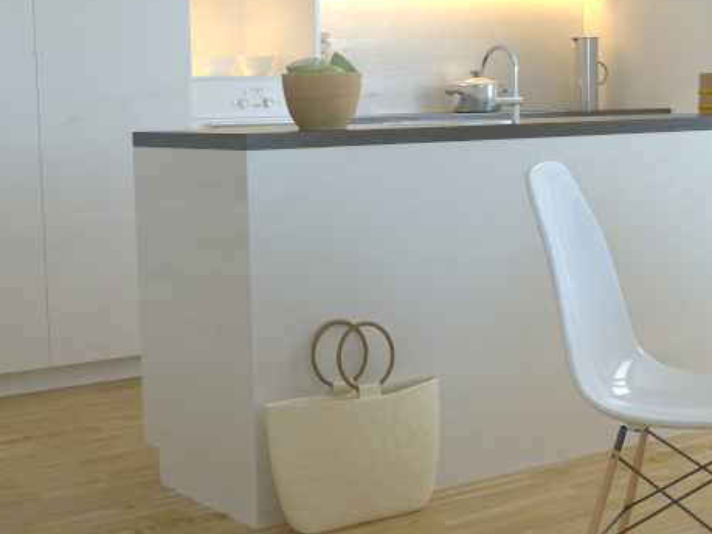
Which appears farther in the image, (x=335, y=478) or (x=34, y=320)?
(x=34, y=320)

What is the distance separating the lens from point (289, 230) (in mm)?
3284

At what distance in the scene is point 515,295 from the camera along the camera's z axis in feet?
12.2

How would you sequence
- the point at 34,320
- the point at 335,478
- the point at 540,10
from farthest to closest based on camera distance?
the point at 540,10, the point at 34,320, the point at 335,478

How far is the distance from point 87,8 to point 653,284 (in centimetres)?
222

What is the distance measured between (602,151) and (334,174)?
2.99 feet

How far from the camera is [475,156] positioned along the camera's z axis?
3.60 metres

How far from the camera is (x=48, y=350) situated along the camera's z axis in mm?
4878

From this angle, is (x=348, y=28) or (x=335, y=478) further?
(x=348, y=28)

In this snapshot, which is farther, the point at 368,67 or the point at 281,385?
the point at 368,67

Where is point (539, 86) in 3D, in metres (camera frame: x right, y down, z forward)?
(0.92, -0.91, 6.90)

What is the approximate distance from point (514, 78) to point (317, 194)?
2.44 feet

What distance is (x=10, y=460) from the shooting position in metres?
4.00

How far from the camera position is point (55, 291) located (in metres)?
4.87

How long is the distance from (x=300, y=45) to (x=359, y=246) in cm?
230

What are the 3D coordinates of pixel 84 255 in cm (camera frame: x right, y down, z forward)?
(-98, -4, 492)

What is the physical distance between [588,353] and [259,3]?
11.6 feet

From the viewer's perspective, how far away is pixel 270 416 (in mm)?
3192

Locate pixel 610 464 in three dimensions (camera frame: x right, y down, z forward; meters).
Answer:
(0.45, 0.35, 2.46)

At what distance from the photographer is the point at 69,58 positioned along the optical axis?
4825 millimetres

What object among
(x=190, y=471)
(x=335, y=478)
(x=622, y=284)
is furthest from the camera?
(x=622, y=284)

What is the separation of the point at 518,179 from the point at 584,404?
2.28ft

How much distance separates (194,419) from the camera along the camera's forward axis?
11.6 ft
